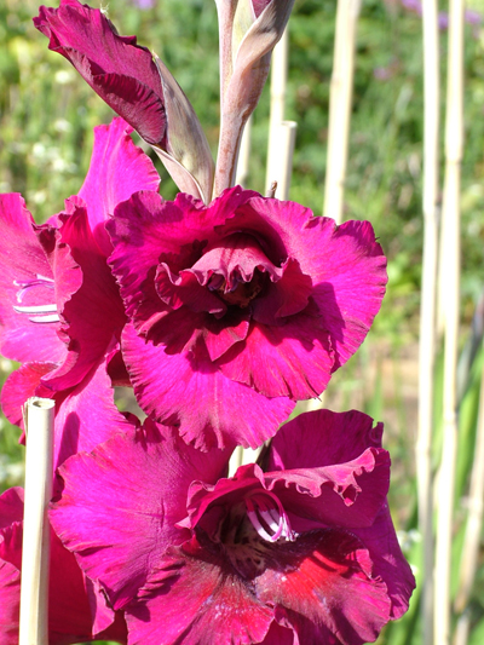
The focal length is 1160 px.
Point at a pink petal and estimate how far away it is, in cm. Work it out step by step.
Location: (128, 504)
Edge pixels: (85, 569), (177, 436)
Span in the image = √((177 − 85)² + (569 − 436)²) = 162 px
Real span ≈ 5.0 cm
Distance from the camera = focal length × real span ÷ span in the image = 1160 × 5.0 ÷ 162 = 35.8 cm
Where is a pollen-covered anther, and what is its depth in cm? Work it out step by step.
Location: (269, 517)
Edge pixels: (249, 493), (291, 541)
Span in the image = √((291 − 249)² + (541 − 493)²) = 64 px
Real span ≈ 2.1 cm
Distance from the camera = focal length × real span ÷ span in the image = 1160 × 2.1 ÷ 64 = 38.1 cm
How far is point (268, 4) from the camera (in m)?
0.362
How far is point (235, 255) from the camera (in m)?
0.346
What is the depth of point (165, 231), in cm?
34.3
